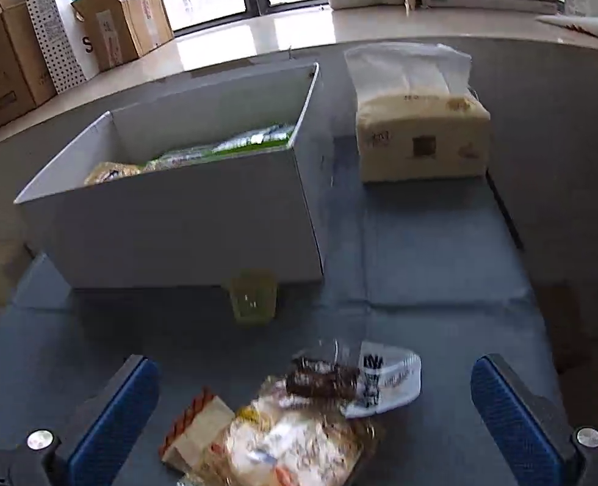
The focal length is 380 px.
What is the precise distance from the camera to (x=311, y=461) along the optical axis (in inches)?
6.67

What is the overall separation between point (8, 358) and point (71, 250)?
0.490ft

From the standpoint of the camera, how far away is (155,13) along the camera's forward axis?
0.804 m

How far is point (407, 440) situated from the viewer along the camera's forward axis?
193 millimetres

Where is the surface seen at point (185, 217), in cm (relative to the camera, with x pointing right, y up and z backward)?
(-8.5, 1.9, -27.1)

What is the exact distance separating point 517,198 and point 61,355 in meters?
0.628

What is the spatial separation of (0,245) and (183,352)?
862 mm

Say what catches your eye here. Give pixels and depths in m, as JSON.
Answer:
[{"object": "dark-filled wrapper", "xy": [351, 377], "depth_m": 0.210}, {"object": "blue counter", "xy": [441, 268], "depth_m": 0.284}, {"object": "small yellowish cup", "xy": [252, 296], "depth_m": 0.276}, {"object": "tissue pack", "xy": [423, 134], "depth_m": 0.342}, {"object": "orange-edged packet", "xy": [191, 430], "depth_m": 0.208}]

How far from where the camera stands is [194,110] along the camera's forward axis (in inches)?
16.75

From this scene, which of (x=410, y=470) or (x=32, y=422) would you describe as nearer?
(x=410, y=470)

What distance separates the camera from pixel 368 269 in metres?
0.301

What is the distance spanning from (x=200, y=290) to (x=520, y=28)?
21.79 inches

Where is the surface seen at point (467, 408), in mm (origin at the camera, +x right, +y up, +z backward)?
(103, -101, -197)

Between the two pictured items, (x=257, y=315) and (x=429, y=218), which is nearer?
(x=257, y=315)

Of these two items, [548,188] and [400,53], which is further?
[548,188]

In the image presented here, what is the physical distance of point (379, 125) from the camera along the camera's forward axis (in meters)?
0.343

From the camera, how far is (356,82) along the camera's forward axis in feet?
1.192

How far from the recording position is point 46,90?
28.70 inches
